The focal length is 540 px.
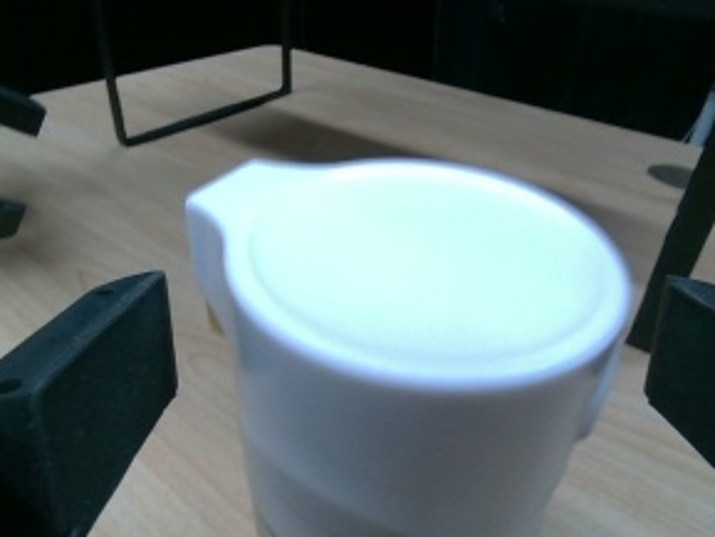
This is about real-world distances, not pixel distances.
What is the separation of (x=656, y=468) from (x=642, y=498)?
0.015 meters

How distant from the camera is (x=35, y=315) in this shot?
0.750 ft

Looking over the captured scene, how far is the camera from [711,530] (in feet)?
0.554

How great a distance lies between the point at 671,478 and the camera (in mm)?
184

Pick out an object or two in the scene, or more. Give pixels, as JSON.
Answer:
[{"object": "white tabbed lid", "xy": [421, 332]}]

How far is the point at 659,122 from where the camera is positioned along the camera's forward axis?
5.000 ft

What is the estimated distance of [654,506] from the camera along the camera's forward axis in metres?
0.175

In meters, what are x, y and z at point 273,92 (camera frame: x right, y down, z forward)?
(-0.077, -0.162, 0.492)

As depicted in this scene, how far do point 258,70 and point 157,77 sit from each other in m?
0.104

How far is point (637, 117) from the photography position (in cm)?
156.2

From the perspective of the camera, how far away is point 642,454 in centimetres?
19.1

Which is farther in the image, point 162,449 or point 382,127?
point 382,127

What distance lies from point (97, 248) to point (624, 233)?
281 millimetres

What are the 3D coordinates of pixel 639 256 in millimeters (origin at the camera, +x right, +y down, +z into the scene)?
(148, -7, 279)

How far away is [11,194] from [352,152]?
21.5 centimetres

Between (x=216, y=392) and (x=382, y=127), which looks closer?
(x=216, y=392)

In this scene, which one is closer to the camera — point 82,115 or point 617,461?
point 617,461

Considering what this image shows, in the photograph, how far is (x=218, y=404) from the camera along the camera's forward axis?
0.196 meters
